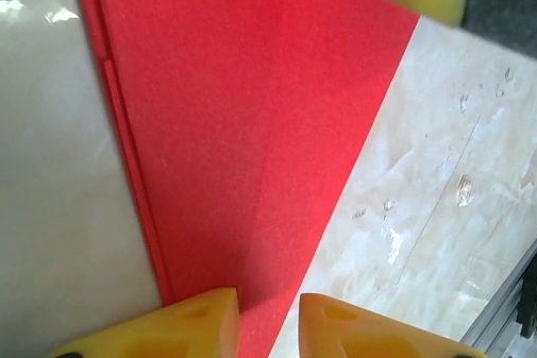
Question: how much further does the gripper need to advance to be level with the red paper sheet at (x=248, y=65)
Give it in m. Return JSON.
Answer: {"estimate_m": 0.013}

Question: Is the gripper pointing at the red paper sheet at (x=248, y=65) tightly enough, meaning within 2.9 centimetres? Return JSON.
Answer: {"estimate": false}

